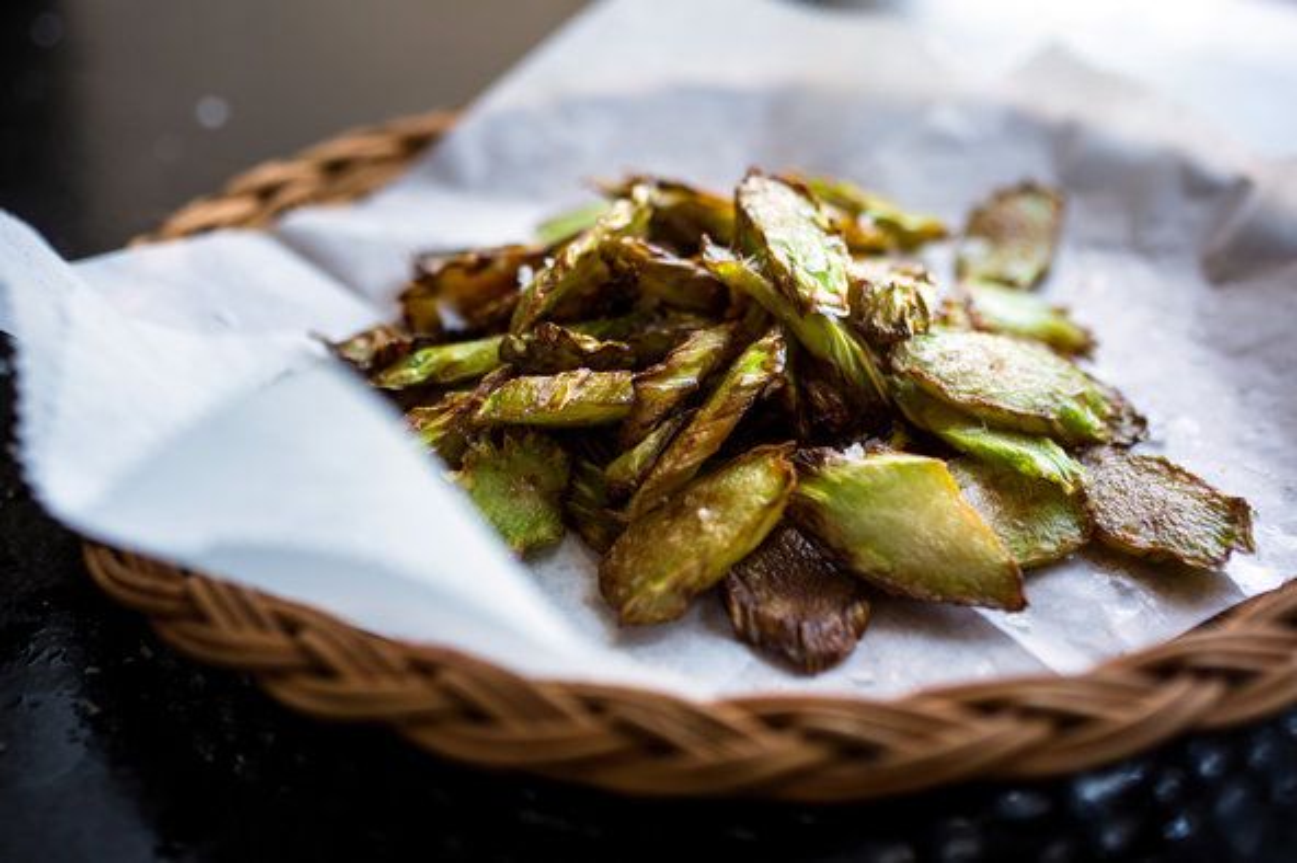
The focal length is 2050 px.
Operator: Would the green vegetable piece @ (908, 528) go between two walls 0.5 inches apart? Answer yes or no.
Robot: no
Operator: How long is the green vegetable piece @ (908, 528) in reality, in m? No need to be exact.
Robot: Roughly 0.04 meters at its longest.
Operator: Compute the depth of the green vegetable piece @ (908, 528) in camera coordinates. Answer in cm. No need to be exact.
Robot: Estimated at 37 centimeters.
